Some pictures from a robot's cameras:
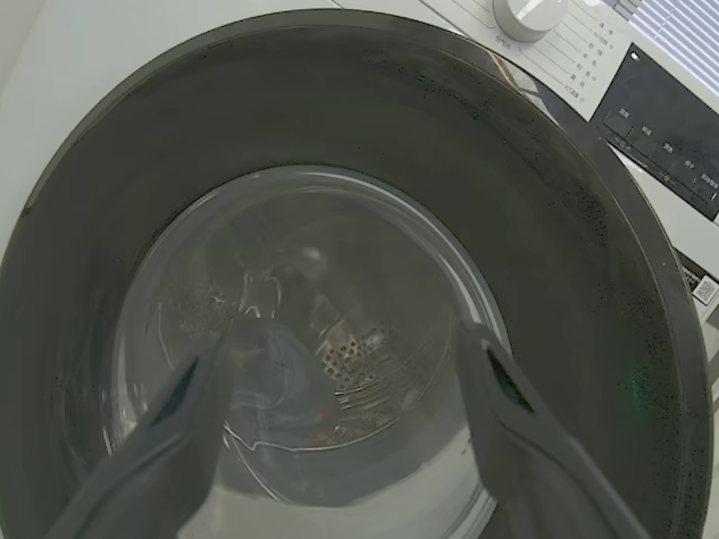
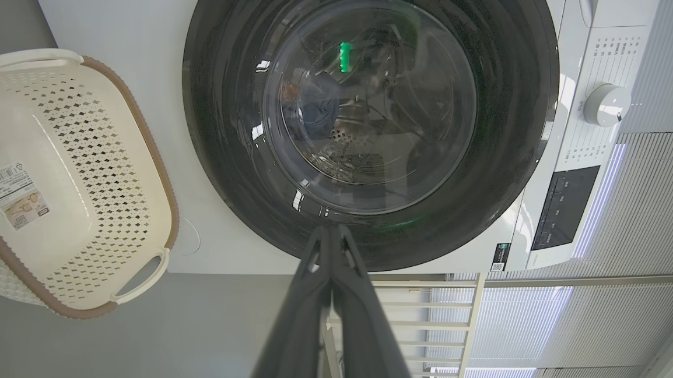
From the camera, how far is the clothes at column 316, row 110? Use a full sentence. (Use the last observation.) Looking through the camera, the clothes at column 316, row 110 are about 16.3 inches away.
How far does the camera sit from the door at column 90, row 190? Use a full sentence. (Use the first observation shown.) The range from the camera to the door at column 90, row 190 is 14.9 inches.
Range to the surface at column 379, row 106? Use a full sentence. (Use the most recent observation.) The estimated depth of the surface at column 379, row 106 from the camera is 15.8 inches.
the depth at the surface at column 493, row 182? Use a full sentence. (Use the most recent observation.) Seen from the camera, the surface at column 493, row 182 lies at a depth of 14.5 inches.
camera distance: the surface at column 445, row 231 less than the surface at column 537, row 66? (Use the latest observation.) nope
